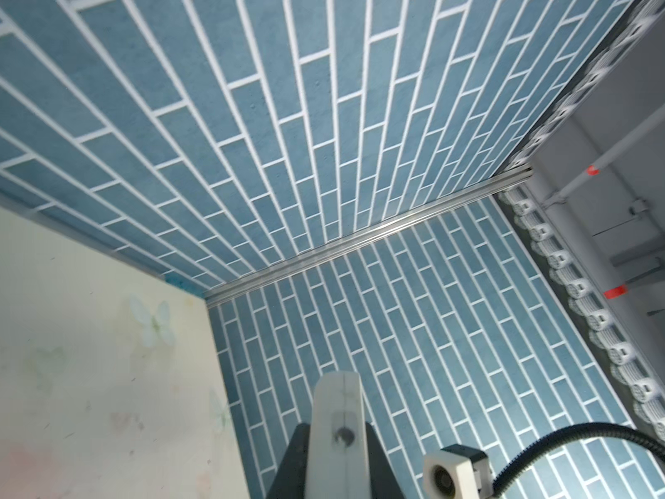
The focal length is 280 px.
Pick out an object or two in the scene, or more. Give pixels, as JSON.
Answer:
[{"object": "remote control", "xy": [332, 397]}]

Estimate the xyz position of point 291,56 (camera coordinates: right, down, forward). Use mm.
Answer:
(-43, -190, 313)

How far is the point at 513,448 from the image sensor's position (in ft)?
1.937

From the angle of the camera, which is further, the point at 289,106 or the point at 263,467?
the point at 263,467

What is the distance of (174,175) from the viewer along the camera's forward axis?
38.3cm

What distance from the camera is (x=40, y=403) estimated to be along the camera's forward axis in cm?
24.7

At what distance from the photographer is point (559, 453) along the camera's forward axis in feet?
1.924

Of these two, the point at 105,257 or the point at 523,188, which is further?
the point at 523,188

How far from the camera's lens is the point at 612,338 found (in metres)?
0.658

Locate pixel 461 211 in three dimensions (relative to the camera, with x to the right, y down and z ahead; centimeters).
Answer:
(36.4, -9.6, 79.9)

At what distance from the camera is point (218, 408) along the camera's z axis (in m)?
0.555

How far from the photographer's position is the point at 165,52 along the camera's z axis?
10.52 inches

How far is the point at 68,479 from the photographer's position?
24.2cm

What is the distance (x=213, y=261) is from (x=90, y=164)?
0.313 m

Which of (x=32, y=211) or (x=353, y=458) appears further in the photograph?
(x=32, y=211)

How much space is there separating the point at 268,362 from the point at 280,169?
0.459m

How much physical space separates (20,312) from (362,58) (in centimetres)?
43.4

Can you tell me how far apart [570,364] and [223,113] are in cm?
85.6
